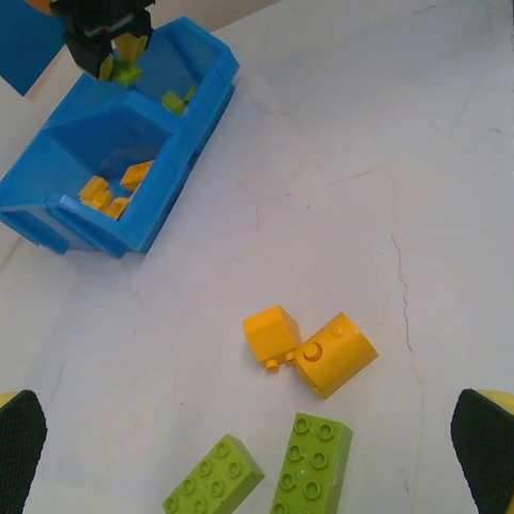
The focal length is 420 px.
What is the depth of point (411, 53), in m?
0.435
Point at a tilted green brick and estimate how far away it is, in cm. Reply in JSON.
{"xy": [213, 479], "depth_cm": 26.9}
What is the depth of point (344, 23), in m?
0.542
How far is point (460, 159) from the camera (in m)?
0.330
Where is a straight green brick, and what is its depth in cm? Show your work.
Location: (311, 466)
Edge pixels: (284, 462), (342, 476)
Size in the image = √((342 − 284)² + (476 − 462)²) = 60 px
Physical size ≈ 3.4 cm
Depth = focal length × physical size ÷ size in the image = 420 × 3.4 ÷ 60 = 23.8 cm
